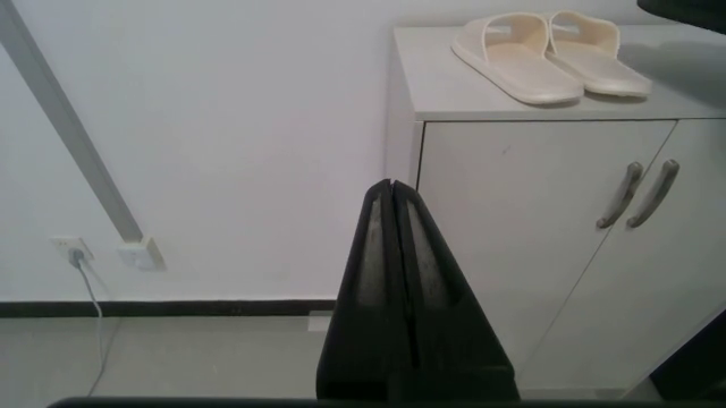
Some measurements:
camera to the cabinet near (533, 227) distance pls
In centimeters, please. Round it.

48 cm.

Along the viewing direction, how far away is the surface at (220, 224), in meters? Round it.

0.88 m.

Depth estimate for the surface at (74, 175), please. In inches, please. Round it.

31 in.

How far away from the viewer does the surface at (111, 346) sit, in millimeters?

1031 mm.

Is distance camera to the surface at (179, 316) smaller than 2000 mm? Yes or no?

Yes.

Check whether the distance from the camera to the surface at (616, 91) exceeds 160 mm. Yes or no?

Yes.

